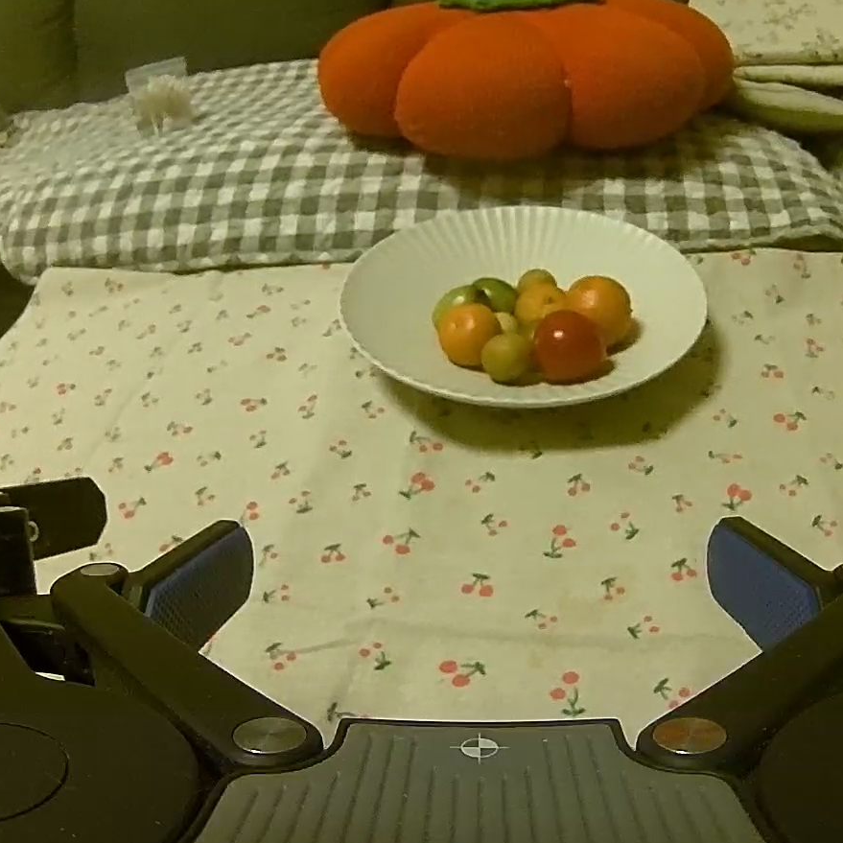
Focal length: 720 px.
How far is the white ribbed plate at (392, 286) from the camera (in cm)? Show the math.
Real size ≈ 21.1 cm
Edges: (340, 306), (706, 306)
Size in the image = 706 - 340 = 366 px
Distance from the camera = focal length * real size / size in the image = 720 * 21.1 / 366 = 41.5 cm
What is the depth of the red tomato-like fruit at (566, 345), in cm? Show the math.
Real size ≈ 3.6 cm
Edges: (534, 355), (601, 336)
Size in the image = sqrt((601 - 534)^2 + (355 - 336)^2) = 70 px
Distance from the camera = focal length * real size / size in the image = 720 * 3.6 / 70 = 37.0 cm
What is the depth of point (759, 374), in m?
0.398
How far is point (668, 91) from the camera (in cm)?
49.9
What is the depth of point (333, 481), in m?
0.352
